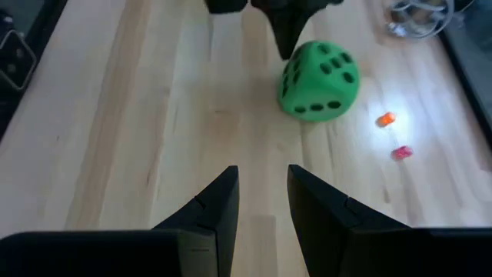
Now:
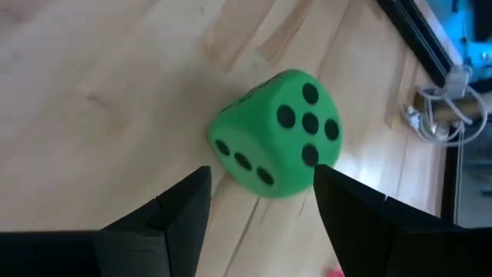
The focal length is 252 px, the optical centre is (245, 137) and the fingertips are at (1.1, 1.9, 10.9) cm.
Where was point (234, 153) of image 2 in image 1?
[309, 106]
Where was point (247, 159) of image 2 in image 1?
[319, 104]
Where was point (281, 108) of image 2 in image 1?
[321, 65]
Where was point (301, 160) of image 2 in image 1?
[347, 82]
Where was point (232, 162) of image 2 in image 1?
[309, 113]
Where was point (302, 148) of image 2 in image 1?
[343, 76]
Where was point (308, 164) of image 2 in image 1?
[350, 82]
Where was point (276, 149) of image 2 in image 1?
[331, 87]
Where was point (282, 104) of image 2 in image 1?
[320, 63]
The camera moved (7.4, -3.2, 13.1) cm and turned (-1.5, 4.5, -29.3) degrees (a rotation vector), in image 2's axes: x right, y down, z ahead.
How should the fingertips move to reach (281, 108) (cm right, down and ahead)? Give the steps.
In image 1: (321, 65)
Lens distortion: small
With the camera's turn undone = (321, 65) rotated by (1.5, -4.5, 29.3) degrees = (327, 101)
Disparity in x = 327 − 281 = 46 px
Pixels from centre = 327 − 245 = 82 px
Depth = (focal length × move right − pixels from centre × move ahead) ÷ disparity = (252 × 7.4 − 82 × 13.1) ÷ 46 = (1864.8 − 1074.2) ÷ 46 = 790.6 ÷ 46 = 17.2 cm
Right of the camera = (x − centre x) × depth ÷ focal length = (281 − 245) × 17.2 ÷ 252 = 2.5 cm
Down from the camera = (y − centre y) × depth ÷ focal length = (108 − 137) × 17.2 ÷ 252 = -2.0 cm
Offset = (right, down, depth) − fingertips = (2.5, -2.0, 17.2) − (1.1, 1.9, 10.9) = (1.4, -3.9, 6.3) cm
If I closed now, would that point be between the fingertips? no
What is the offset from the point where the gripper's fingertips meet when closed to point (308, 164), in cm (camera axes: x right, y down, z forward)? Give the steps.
In image 1: (350, 82)
Lens distortion: small
With the camera's turn undone = (350, 82) rotated by (1.5, -4.5, 29.3) degrees = (343, 129)
Disparity in x = 343 − 308 = 35 px
Pixels from centre = 343 − 245 = 98 px
Depth = (focal length × move right − pixels from centre × move ahead) ÷ disparity = (252 × 7.4 − 98 × 13.1) ÷ 35 = (1864.8 − 1283.8) ÷ 35 = 581 ÷ 35 = 16.6 cm
Right of the camera = (x − centre x) × depth ÷ focal length = (308 − 245) × 16.6 ÷ 252 = 4.2 cm
Down from the camera = (y − centre y) × depth ÷ focal length = (164 − 137) × 16.6 ÷ 252 = 1.8 cm
Offset = (right, down, depth) − fingertips = (4.2, 1.8, 16.6) − (1.1, 1.9, 10.9) = (3.1, -0.1, 5.7) cm
If I closed now, would that point be between the fingertips? no
